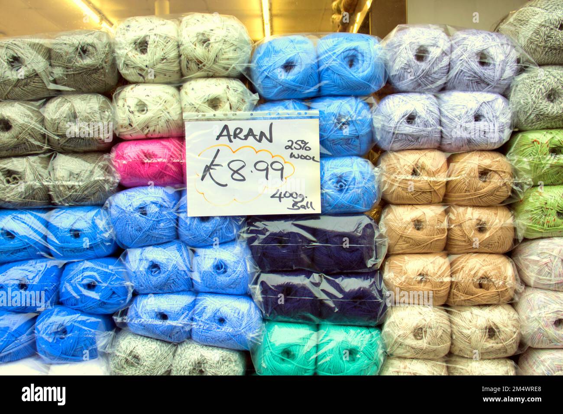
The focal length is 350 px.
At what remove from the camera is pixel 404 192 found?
1.10 m

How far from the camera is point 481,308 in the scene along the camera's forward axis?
1116 mm

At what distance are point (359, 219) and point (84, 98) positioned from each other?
0.96 metres

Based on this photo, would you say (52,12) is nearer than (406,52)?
No

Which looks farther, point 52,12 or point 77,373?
point 52,12

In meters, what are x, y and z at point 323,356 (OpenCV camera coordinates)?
(0.13, 0.47, 1.09)

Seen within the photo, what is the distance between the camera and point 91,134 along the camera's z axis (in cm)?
111

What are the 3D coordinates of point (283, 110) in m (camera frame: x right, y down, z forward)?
(0.01, -0.31, 1.11)

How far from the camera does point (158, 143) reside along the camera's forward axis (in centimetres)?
112

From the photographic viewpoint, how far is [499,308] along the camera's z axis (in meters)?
1.11

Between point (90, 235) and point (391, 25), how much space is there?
1.26 meters

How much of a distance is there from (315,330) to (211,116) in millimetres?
767

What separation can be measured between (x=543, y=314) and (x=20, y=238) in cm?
168

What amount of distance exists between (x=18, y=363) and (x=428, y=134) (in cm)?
153

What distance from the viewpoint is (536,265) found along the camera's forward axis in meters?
1.11

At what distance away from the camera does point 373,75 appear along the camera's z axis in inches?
42.8

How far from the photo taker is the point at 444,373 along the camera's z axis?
1117 mm

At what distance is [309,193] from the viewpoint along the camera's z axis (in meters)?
1.11

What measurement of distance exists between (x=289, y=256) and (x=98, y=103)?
0.78 meters

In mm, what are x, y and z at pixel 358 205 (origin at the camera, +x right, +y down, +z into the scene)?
(247, -6, 1108)
